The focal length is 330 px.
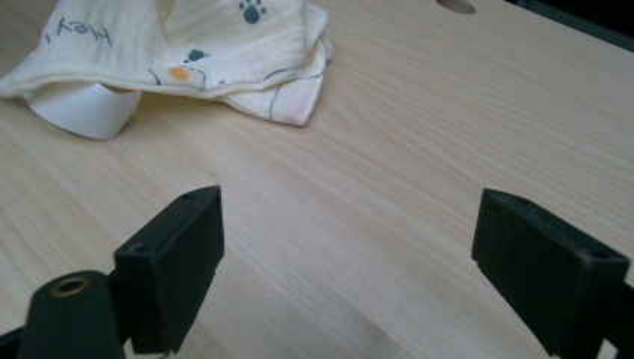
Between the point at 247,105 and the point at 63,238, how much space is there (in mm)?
109

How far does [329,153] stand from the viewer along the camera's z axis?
0.605ft

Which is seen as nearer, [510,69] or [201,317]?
[201,317]

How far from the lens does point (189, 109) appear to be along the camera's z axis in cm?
18.8

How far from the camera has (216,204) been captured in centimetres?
9.1

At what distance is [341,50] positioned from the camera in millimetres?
259

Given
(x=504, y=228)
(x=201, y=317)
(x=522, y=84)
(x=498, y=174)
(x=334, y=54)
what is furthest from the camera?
(x=522, y=84)

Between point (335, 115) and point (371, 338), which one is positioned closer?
point (371, 338)

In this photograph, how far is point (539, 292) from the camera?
2.84 inches

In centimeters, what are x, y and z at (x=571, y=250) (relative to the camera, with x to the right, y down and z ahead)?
(5.1, 1.4, 6.4)

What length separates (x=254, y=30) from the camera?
203 millimetres

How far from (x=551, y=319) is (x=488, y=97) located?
0.731 ft

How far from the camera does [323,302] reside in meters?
0.131

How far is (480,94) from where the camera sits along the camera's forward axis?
25.4 cm

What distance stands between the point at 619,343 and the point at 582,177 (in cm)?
19.4

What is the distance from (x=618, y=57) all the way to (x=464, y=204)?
0.336 metres

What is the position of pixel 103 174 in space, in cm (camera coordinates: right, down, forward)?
(-10.0, -0.2, 15.2)

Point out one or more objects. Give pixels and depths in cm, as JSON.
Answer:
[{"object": "cloth", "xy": [180, 45], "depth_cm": 19.7}, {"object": "white tag", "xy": [81, 109], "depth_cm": 15.4}]
